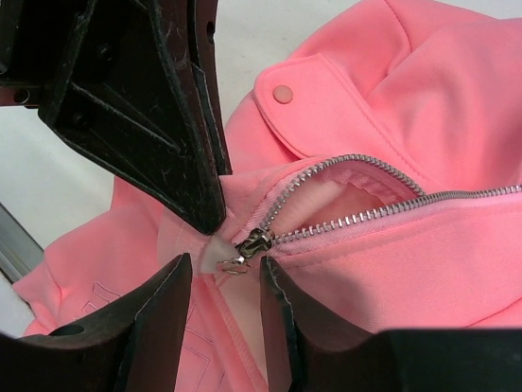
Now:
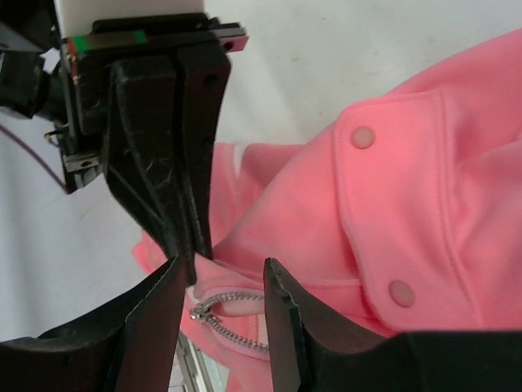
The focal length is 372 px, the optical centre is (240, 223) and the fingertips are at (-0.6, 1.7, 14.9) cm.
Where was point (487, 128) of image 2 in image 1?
[363, 77]
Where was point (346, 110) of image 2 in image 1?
[259, 76]
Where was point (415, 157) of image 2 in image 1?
[332, 100]
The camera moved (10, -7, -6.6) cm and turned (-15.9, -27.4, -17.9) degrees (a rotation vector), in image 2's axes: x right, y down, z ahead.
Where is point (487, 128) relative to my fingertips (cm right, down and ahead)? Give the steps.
In image 1: (363, 77)
Lens distortion: small
With the camera's turn undone = (363, 77) rotated by (15.9, 27.4, 17.9) degrees = (782, -48)
Shift in x = 782 - 487 = 295 px
Pixels from centre = 782 - 240 = 542 px
Depth = (focal length · move right - pixels from centre · move ahead) / shift = (372 · 10 - 542 · (-6.6)) / 295 = (3720 - (-3577.2)) / 295 = 7297.2 / 295 = 24.7 cm
Right of the camera ≈ 16.6 cm
Down from the camera ≈ -6.4 cm
Offset = (right, down, depth) - fingertips = (16.6, -6.4, 24.7) - (-0.6, 1.7, 14.9) = (17.2, -8.1, 9.8) cm
Between the fingers? no
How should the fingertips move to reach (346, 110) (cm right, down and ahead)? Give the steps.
In image 1: (259, 76)
Lens distortion: small
With the camera's turn undone = (259, 76) rotated by (15.9, 27.4, 17.9) degrees = (570, -59)
Shift in x = 570 - 346 = 224 px
Pixels from centre = 570 - 240 = 330 px
Depth = (focal length · move right - pixels from centre · move ahead) / shift = (372 · 10 - 330 · (-6.6)) / 224 = (3720 - (-2178)) / 224 = 5898 / 224 = 26.3 cm
Right of the camera = (x - centre x) · depth / focal length = (346 - 240) · 26.3 / 372 = 7.5 cm
Down from the camera = (y - centre y) · depth / focal length = (110 - 223) · 26.3 / 372 = -8.0 cm
Offset = (right, down, depth) - fingertips = (7.5, -8.0, 26.3) - (-0.6, 1.7, 14.9) = (8.1, -9.7, 11.4) cm
Between the fingers? no
